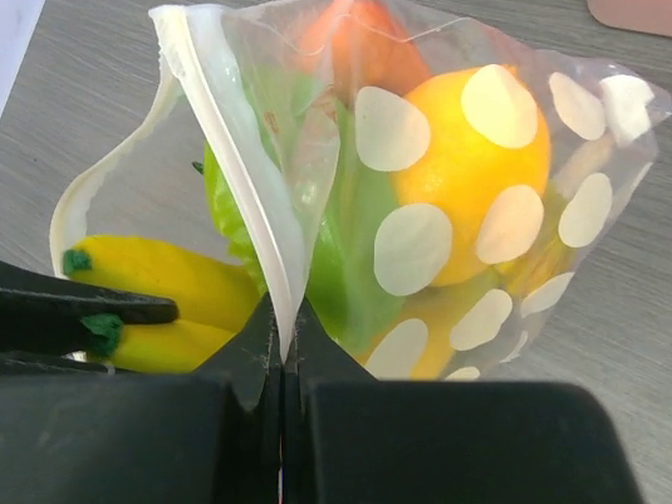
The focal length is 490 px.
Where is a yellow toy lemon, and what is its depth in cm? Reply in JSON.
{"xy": [474, 189], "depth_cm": 15.6}
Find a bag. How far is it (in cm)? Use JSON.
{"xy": [417, 172], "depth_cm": 15.2}
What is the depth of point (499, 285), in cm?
18.7
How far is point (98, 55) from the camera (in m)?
0.55
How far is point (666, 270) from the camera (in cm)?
30.2
